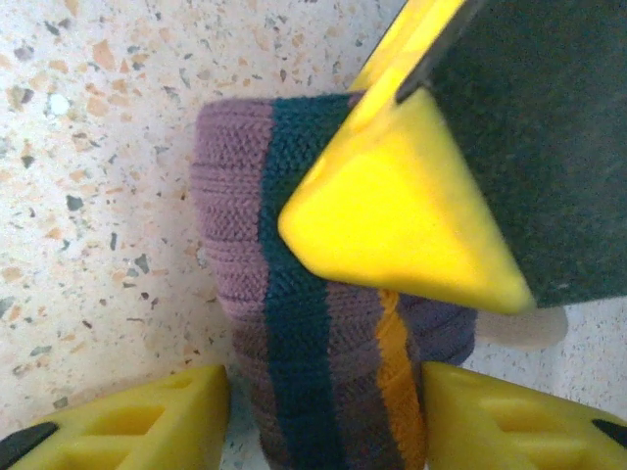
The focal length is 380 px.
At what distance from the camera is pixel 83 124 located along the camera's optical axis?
76 millimetres

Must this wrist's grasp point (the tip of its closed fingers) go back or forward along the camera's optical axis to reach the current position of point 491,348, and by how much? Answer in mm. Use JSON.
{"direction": "forward", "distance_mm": 66}

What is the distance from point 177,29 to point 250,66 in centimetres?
1.8

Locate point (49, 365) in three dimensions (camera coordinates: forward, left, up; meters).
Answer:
(0.075, 0.052, -0.025)

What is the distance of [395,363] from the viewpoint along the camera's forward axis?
79mm

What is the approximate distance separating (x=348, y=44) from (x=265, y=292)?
80mm

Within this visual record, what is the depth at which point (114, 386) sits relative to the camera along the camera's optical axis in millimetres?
81

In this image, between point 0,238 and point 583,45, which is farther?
point 0,238

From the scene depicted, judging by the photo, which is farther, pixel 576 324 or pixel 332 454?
pixel 576 324

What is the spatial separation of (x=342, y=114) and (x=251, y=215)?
2.3cm

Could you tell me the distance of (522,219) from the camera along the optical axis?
47 millimetres

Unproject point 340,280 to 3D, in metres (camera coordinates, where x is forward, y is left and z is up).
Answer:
(0.066, -0.004, -0.007)

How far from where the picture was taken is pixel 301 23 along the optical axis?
10.2 centimetres

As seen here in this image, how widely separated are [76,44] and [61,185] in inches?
1.10

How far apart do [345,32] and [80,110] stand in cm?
7.3

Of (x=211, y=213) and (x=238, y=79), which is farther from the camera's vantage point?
(x=238, y=79)

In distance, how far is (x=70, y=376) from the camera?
7.7 centimetres

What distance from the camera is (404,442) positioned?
82 millimetres

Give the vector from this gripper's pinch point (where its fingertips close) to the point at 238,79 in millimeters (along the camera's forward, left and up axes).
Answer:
(0, 20, 73)

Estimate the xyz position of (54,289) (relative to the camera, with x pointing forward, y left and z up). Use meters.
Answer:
(0.075, 0.051, -0.010)

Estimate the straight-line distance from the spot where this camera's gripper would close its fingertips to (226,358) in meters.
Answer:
0.024

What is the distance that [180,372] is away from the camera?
0.276 ft

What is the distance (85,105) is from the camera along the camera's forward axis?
0.249ft

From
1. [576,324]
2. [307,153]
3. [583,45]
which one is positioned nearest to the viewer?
[583,45]

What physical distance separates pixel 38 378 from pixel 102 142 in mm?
48

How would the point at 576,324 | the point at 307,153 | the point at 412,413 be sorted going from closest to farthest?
the point at 307,153
the point at 412,413
the point at 576,324

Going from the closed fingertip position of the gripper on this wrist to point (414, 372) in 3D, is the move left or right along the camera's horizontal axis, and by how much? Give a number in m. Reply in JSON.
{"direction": "right", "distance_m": 0.021}
